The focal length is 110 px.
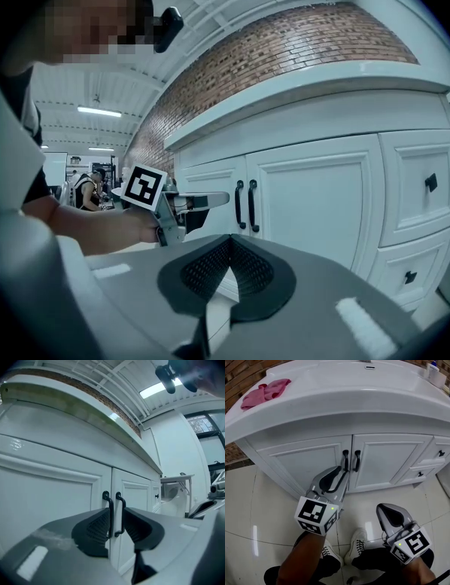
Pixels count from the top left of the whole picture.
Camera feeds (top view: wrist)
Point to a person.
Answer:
[86,190]

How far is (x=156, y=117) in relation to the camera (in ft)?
5.851

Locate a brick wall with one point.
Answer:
[304,37]

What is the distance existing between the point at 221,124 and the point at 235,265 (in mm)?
286

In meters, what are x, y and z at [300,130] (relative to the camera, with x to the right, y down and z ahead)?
(0.137, -0.090, 0.173)

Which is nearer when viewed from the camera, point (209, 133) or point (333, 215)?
point (333, 215)

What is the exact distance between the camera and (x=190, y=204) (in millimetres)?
204

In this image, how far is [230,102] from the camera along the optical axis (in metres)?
0.227

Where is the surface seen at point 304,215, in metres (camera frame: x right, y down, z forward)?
(0.141, 0.063, 0.172)

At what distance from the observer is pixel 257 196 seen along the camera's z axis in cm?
22.9

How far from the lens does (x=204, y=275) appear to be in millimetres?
69

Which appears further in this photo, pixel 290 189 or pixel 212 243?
pixel 290 189

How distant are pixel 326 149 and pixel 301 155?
0.044 metres

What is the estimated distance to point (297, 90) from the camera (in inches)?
5.82

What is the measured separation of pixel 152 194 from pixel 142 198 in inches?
0.73

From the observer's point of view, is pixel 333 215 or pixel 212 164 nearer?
pixel 333 215

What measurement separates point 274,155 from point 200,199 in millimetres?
164

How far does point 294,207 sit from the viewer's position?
18.3 centimetres

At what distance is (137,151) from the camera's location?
2599mm
